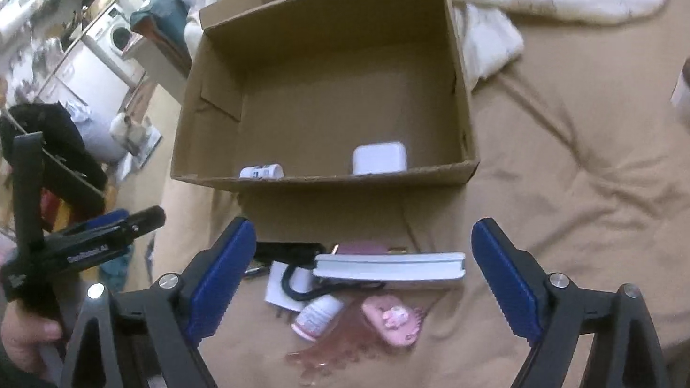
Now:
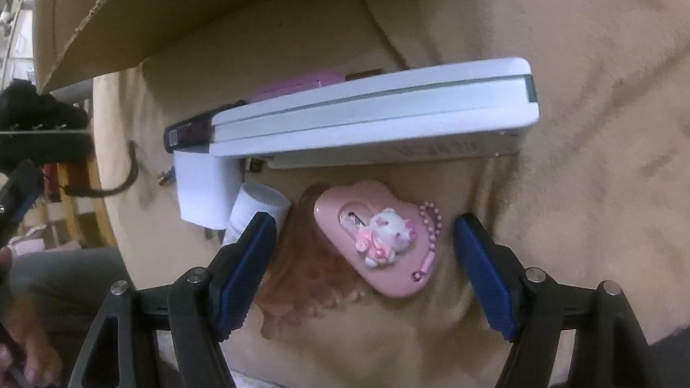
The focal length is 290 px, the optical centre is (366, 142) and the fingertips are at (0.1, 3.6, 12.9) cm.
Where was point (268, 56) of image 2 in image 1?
[342, 224]
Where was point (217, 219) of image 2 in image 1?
[294, 304]
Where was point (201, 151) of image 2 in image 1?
[294, 265]
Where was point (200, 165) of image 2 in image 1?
[293, 273]
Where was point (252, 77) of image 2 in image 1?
[326, 229]
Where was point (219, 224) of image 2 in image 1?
[295, 307]
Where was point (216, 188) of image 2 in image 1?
[301, 288]
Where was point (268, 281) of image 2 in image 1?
[319, 344]
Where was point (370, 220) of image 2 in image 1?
[390, 308]
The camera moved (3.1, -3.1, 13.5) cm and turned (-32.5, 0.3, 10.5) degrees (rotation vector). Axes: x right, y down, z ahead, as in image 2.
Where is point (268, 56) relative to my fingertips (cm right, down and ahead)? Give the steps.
Same point in image 1: (342, 224)
Lens distortion: too large to triangulate
Estimated depth ≈ 14.1 cm
Right of the camera ≈ -5.1 cm
Down from the camera ≈ -4.5 cm
Offset = (right, down, depth) - fingertips = (-5.1, -4.5, 14.1) - (0.1, 3.6, 12.9) = (-5.2, -8.1, 1.2) cm
If I closed now, would that point be between the fingertips? no
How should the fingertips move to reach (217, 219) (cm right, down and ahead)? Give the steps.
Same point in image 1: (294, 304)
Lens distortion: too large to triangulate
Estimated depth ≈ 13.5 cm
Right of the camera ≈ -7.9 cm
Down from the camera ≈ 4.1 cm
Offset = (right, down, depth) - fingertips = (-7.9, 4.1, 13.5) - (0.1, 3.6, 12.9) = (-8.0, 0.5, 0.6) cm
If I closed now, would that point be between the fingertips? no
